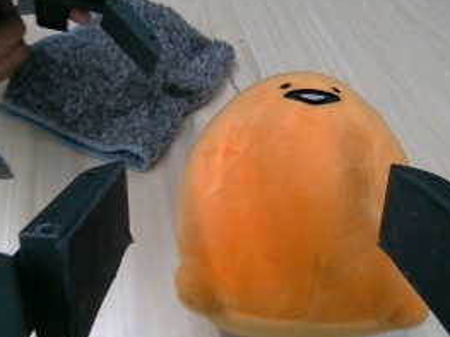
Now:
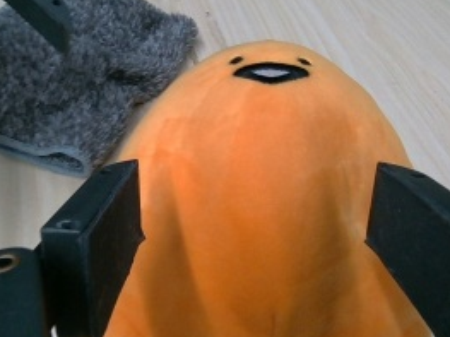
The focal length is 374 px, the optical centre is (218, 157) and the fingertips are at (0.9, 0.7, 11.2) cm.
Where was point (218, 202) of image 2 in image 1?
[278, 185]
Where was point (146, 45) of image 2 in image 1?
[193, 65]
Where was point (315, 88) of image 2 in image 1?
[345, 109]
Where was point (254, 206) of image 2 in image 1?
[304, 188]
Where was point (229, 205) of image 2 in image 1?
[287, 187]
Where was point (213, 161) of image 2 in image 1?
[274, 157]
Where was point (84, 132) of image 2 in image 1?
[145, 134]
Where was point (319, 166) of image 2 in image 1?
[348, 165]
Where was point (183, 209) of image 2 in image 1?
[252, 189]
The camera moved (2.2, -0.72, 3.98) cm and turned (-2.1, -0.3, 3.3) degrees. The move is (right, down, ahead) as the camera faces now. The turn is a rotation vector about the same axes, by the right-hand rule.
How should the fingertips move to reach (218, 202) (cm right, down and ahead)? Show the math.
Same point in image 1: (278, 185)
Lens distortion: small
Corrected for the turn = (278, 185) rotated by (2.1, 0.3, -3.3) degrees = (281, 168)
Disparity in x = 281 − 218 = 63 px
Pixels from centre = 281 − 218 = 63 px
Depth = (focal length × move right − pixels from centre × move ahead) ÷ disparity = (374 × 2.2 − 63 × 3.98) ÷ 63 = (822.8 − 250.74) ÷ 63 = 572.06 ÷ 63 = 9.1 cm
Right of the camera = (x − centre x) × depth ÷ focal length = (218 − 218) × 9.1 ÷ 374 = 0.0 cm
Down from the camera = (y − centre y) × depth ÷ focal length = (202 − 157) × 9.1 ÷ 374 = 1.1 cm
Offset = (right, down, depth) − fingertips = (0.0, 1.1, 9.1) − (0.9, 0.7, 11.2) = (-0.9, 0.4, -2.1) cm
Is that point where the fingertips would close? yes
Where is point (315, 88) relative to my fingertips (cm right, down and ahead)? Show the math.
Same point in image 1: (345, 109)
Lens distortion: small
Corrected for the turn = (345, 109) rotated by (2.1, 0.3, -3.3) degrees = (345, 88)
Disparity in x = 345 − 315 = 30 px
Pixels from centre = 345 − 218 = 127 px
Depth = (focal length × move right − pixels from centre × move ahead) ÷ disparity = (374 × 2.2 − 127 × 3.98) ÷ 30 = (822.8 − 505.46) ÷ 30 = 317.34 ÷ 30 = 10.6 cm
Right of the camera = (x − centre x) × depth ÷ focal length = (315 − 218) × 10.6 ÷ 374 = 2.7 cm
Down from the camera = (y − centre y) × depth ÷ focal length = (88 − 157) × 10.6 ÷ 374 = -2.0 cm
Offset = (right, down, depth) − fingertips = (2.7, -2.0, 10.6) − (0.9, 0.7, 11.2) = (1.8, -2.7, -0.6) cm
Is that point where the fingertips would close? no
